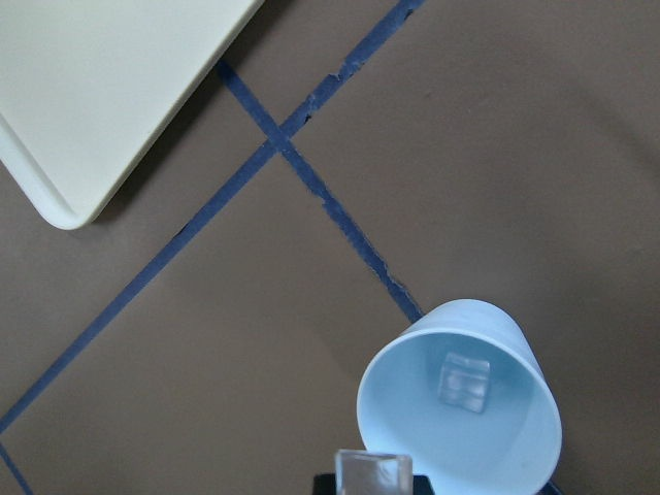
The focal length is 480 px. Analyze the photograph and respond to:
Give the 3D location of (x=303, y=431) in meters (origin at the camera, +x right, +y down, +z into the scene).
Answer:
(-0.018, 0.119, 0.306)

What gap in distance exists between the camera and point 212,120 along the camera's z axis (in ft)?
0.962

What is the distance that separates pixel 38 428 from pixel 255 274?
26.2 cm

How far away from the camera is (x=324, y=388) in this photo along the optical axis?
11.64 inches

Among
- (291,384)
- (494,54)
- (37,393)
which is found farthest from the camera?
(37,393)

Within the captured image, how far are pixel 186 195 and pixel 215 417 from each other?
6.05 inches

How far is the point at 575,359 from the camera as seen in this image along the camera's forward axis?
240 mm

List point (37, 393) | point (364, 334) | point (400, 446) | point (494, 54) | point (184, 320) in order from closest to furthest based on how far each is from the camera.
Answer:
point (400, 446)
point (494, 54)
point (364, 334)
point (184, 320)
point (37, 393)

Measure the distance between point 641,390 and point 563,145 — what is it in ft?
0.410

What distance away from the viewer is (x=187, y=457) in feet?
1.135

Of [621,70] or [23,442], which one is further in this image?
[23,442]

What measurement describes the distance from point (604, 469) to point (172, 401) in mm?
273

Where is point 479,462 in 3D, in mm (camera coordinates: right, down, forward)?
(65, 95, 209)

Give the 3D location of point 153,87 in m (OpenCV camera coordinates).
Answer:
(-0.113, -0.101, 0.303)

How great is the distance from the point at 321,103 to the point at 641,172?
0.533 feet

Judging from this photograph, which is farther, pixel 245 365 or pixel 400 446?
pixel 245 365

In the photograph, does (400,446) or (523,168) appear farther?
(523,168)

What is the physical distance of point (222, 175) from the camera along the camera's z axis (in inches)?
11.70

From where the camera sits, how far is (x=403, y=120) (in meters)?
0.252

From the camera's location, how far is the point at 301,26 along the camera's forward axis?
0.264 m

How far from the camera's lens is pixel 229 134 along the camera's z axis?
29.1cm

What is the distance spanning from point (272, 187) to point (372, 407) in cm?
14.4

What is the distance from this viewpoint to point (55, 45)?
1.074 feet
